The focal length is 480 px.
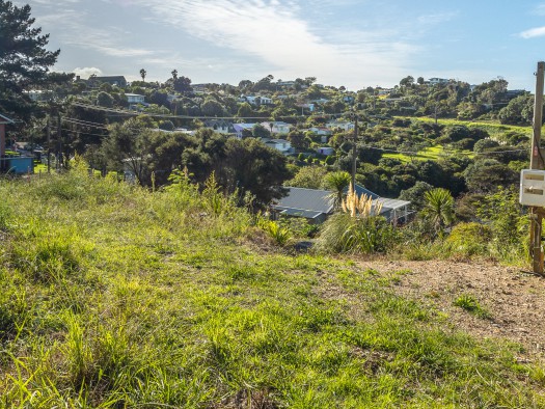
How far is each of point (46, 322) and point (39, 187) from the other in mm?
6285

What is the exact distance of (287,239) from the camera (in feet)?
26.4

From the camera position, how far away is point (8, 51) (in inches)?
1136

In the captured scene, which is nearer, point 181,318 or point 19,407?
point 19,407

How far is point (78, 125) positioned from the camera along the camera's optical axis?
104 ft

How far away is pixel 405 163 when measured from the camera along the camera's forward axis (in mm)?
36497

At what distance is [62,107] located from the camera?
32.1 m

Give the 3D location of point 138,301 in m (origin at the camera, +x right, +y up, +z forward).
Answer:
(-1.01, -0.73, 3.55)

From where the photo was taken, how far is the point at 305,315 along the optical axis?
153 inches

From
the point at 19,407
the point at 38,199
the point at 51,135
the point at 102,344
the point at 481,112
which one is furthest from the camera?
the point at 481,112

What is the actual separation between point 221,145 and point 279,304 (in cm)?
2271

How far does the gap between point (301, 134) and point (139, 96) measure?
872 inches

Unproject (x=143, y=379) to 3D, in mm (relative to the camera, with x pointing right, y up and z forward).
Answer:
(-687, -934, 2498)

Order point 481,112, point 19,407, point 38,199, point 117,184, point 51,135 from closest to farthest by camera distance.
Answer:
point 19,407, point 38,199, point 117,184, point 51,135, point 481,112

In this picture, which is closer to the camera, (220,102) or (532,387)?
(532,387)

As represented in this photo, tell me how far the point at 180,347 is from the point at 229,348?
313 millimetres

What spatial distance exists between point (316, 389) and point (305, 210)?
26706 millimetres

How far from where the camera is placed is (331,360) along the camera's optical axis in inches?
124

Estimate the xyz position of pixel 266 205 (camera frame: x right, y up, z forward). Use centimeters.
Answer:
(-38, -3, 2632)

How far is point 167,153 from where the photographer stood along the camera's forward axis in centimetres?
2609

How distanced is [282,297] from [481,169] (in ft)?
86.4

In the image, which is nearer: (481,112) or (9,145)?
(9,145)

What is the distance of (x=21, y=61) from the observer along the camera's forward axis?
96.2 feet
